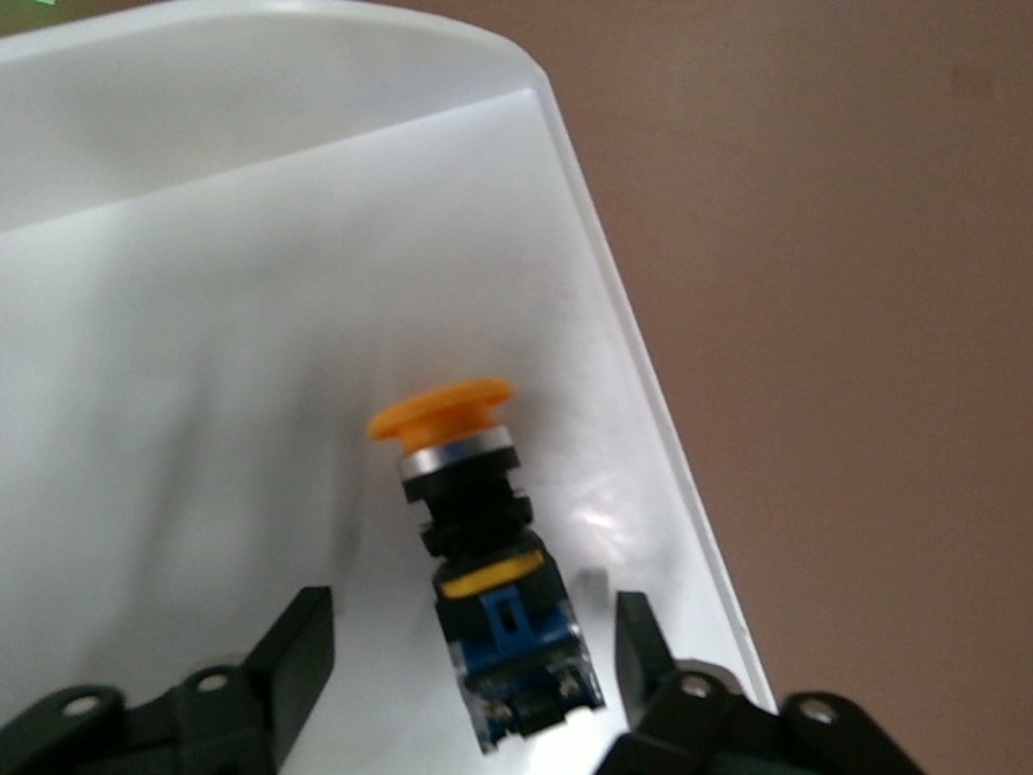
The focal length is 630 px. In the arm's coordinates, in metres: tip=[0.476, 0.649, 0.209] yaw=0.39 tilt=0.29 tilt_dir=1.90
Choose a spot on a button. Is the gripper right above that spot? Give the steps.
Button: pixel (476, 549)
Where the gripper would land: (479, 617)
Gap right in the picture ≈ 0.000 m
Gap up in the picture ≈ 0.019 m
Picture right, in the arm's axes = (cos(yaw), sin(yaw)) = (cos(0.39), sin(0.39)) = (0.925, 0.380)
Picture up, in the arm's axes = (-sin(yaw), cos(yaw)) = (-0.380, 0.925)
Move = gap right × picture right + gap up × picture up = 0.000 × (0.925, 0.380) + 0.019 × (-0.380, 0.925) = (-0.007, 0.018) m
New position = tip + move = (0.476, 0.649) + (-0.007, 0.018) = (0.469, 0.667) m
Distance to move = √((-0.007)² + 0.018²) = 0.019 m
Lined up (within 0.02 m)? 0.019 < 0.02, so yes
